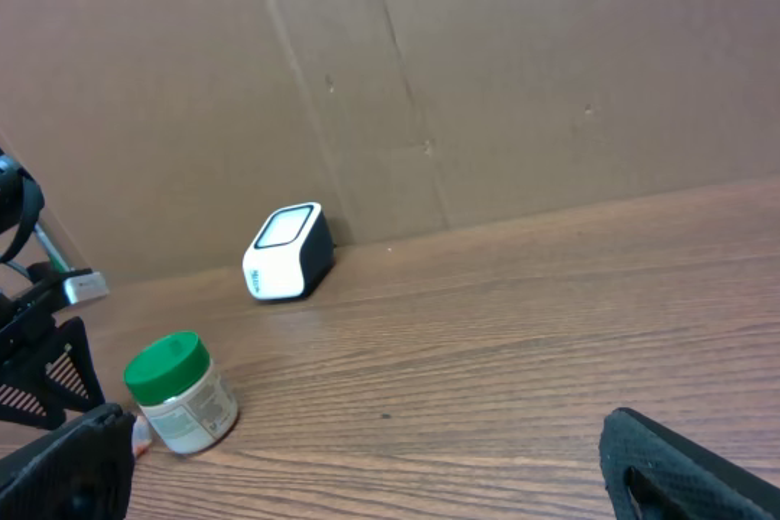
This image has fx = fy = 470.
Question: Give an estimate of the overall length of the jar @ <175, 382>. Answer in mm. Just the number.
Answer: 98

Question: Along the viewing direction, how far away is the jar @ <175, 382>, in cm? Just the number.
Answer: 36.7

